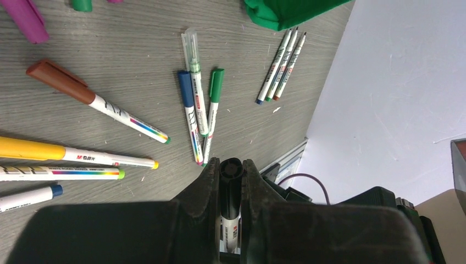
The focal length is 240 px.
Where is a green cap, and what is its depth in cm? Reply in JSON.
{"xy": [217, 72], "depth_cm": 28.0}
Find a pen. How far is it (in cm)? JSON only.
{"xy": [45, 71], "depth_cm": 14.5}
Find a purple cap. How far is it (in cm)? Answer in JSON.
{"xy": [29, 13], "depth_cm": 13.0}
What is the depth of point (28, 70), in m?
0.143
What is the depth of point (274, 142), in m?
0.559
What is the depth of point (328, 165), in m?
0.779
